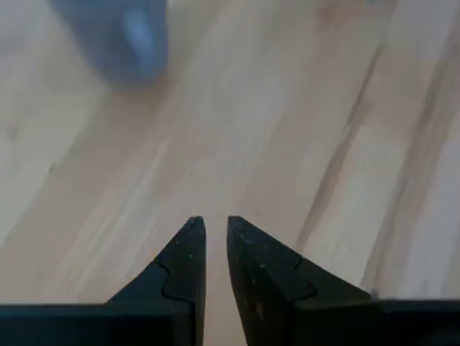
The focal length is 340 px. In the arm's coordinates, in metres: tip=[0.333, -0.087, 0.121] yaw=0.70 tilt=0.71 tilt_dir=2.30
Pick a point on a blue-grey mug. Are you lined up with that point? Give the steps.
Blue-grey mug: pixel (109, 5)
Spot straight below the gripper: (201, 264)
Offset right in the picture ≈ -0.055 m
Offset up in the picture ≈ 0.143 m
Picture right, in the arm's axes = (cos(yaw), sin(yaw)) = (cos(0.70), sin(0.70)) = (0.765, 0.644)
Picture up, in the arm's axes = (-sin(yaw), cos(yaw)) = (-0.644, 0.765)
Move = offset right × picture right + offset up × picture up = -0.055 × (0.765, 0.644) + 0.143 × (-0.644, 0.765) = (-0.134, 0.074) m
Target = tip + move = (0.333, -0.087) + (-0.134, 0.074) = (0.199, -0.013) m
Distance to move = √((-0.134)² + 0.074²) = 0.153 m
Lined up (within 0.02 m)? 0.153 ≥ 0.02, so no
